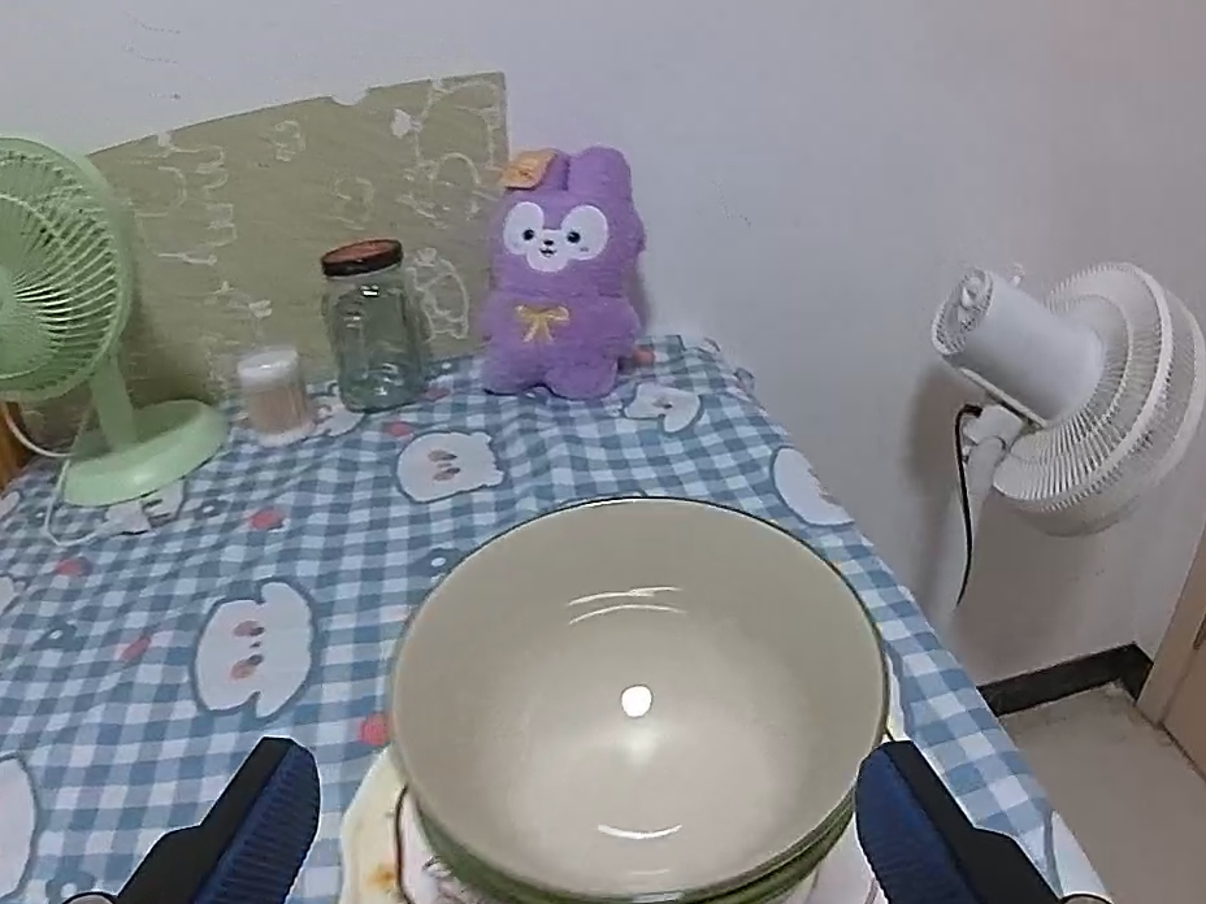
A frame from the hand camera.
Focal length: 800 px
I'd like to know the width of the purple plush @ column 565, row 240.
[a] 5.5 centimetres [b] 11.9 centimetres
b
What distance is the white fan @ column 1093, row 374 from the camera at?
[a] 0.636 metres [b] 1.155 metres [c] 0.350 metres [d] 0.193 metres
a
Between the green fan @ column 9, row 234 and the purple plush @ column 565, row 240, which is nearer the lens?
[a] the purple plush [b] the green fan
b
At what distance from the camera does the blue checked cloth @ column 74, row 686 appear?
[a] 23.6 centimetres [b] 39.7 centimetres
b
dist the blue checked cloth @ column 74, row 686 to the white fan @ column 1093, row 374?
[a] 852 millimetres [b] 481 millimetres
a
